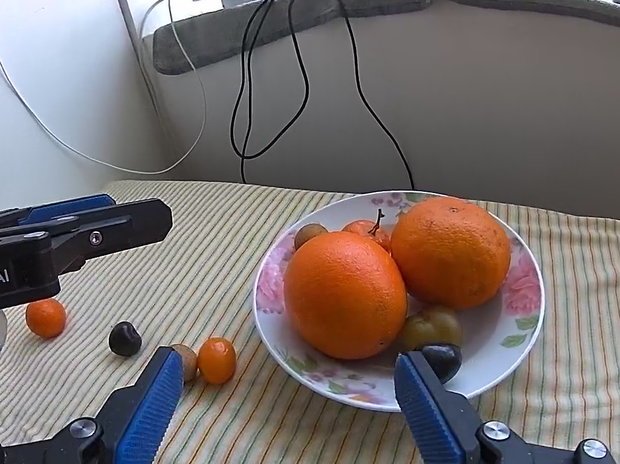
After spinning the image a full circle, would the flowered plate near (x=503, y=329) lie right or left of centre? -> Right
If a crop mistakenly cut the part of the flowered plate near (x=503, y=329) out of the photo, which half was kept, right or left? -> Left
